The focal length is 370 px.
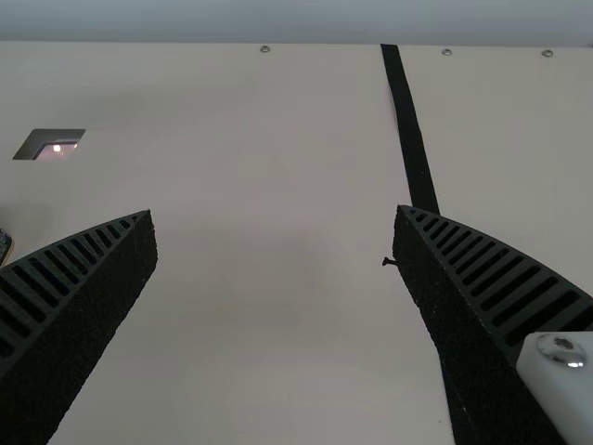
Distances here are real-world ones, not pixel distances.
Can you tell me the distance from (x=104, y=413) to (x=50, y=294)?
0.688ft

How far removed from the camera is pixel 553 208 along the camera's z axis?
33.8 centimetres

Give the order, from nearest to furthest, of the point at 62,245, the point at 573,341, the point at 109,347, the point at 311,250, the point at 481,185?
the point at 573,341, the point at 62,245, the point at 109,347, the point at 311,250, the point at 481,185

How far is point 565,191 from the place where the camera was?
1.148ft

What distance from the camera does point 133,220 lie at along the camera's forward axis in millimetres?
110

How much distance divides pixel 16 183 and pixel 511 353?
0.445 m

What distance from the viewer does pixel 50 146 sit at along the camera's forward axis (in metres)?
0.399

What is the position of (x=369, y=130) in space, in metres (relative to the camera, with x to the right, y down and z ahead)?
(0.082, -0.103, 0.407)

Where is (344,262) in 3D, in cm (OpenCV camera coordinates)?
(4.0, 3.3, 30.6)

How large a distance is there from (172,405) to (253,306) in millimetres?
86

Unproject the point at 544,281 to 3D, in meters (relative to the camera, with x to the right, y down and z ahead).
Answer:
(0.052, 0.012, 0.075)

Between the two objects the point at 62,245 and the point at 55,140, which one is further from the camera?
the point at 55,140

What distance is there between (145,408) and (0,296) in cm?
20.1

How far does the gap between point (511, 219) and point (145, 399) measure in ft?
1.094

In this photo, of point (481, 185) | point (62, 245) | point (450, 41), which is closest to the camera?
point (62, 245)

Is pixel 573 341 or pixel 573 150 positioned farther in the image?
pixel 573 150

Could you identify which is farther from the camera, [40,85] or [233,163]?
[40,85]

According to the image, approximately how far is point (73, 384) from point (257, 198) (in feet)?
0.907

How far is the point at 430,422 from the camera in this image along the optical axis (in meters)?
0.234

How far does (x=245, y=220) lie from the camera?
333mm

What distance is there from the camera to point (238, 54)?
0.511 meters

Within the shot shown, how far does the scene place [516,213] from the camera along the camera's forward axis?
1.097 ft

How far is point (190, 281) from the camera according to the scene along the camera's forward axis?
297 millimetres
